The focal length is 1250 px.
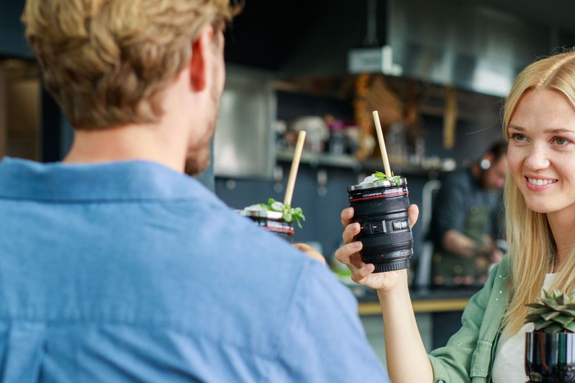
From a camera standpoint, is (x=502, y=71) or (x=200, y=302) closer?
(x=200, y=302)

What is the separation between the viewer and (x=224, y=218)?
1.20 m

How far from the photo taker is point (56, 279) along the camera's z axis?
3.78 ft

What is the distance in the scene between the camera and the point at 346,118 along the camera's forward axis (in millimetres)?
10571

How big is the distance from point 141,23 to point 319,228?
851 cm

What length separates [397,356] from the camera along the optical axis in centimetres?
214

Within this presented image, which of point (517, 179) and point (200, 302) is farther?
point (517, 179)

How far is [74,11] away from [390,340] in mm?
1097

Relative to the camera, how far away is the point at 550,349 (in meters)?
1.60

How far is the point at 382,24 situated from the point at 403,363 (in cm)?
686

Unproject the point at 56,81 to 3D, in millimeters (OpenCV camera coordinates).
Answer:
(-225, -107, 1257)

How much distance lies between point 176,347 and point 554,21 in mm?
9975

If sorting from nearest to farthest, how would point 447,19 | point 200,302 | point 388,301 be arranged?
point 200,302
point 388,301
point 447,19

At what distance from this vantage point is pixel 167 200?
1.20 meters

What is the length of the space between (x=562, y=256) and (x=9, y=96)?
6800 millimetres

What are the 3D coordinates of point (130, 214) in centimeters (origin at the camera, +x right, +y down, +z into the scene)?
(-15, 2, 118)

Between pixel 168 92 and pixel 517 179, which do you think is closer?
pixel 168 92

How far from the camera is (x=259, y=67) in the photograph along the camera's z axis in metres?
9.39

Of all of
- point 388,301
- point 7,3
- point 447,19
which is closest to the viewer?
point 388,301

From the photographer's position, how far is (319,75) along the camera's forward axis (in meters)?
9.31

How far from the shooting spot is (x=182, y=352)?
1105mm

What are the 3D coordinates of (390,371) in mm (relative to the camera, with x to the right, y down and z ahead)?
(180, 313, 2168)

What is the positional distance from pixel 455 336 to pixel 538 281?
212mm
